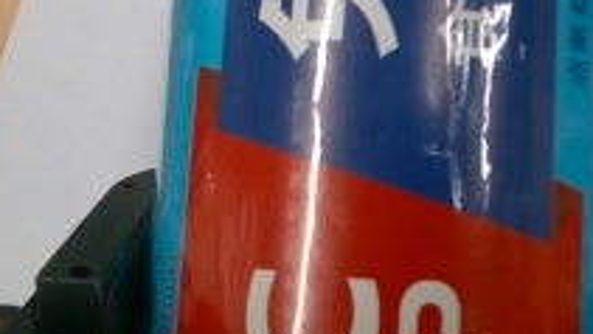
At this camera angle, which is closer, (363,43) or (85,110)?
(363,43)

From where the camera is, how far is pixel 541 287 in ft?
0.210

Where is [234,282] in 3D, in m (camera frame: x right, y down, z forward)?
(-0.007, 0.013, 0.067)

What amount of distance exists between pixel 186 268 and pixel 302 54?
28 millimetres

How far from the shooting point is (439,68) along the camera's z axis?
0.210 feet

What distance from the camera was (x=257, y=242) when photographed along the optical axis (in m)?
0.066

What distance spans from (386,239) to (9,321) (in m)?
0.043

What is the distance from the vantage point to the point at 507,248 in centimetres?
6.3

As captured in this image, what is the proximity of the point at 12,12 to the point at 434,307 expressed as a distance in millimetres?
417

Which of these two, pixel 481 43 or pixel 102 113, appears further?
pixel 102 113

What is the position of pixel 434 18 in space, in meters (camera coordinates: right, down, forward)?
(0.015, -0.016, 0.064)

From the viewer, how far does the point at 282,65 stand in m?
0.067

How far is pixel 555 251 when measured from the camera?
6.5cm

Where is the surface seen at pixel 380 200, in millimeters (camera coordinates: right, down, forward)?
(9, 3, 63)

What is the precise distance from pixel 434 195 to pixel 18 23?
14.70 inches

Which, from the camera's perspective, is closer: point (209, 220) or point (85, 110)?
point (209, 220)

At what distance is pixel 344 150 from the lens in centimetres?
6.4

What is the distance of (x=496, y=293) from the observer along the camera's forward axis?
2.48 inches

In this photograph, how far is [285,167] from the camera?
6.6cm
